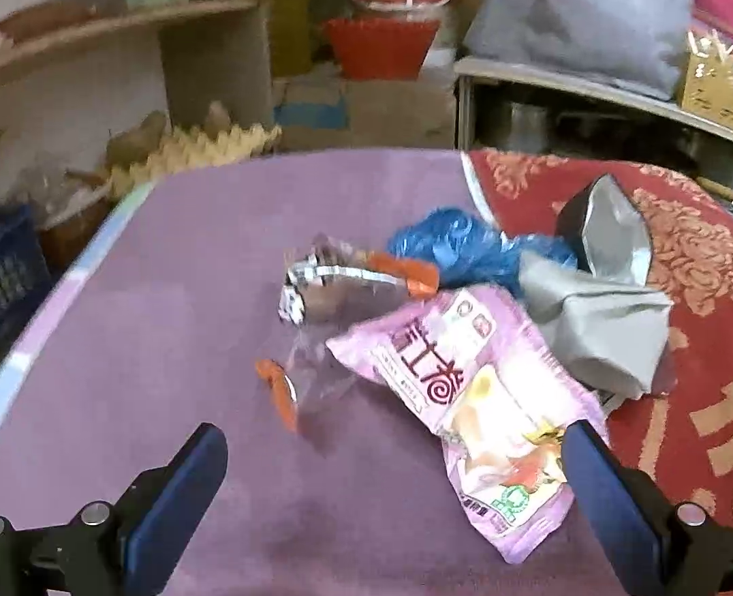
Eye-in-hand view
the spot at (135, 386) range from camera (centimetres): 21
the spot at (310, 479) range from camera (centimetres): 17
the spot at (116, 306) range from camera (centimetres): 26
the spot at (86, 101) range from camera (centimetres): 57
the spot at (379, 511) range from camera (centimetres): 15
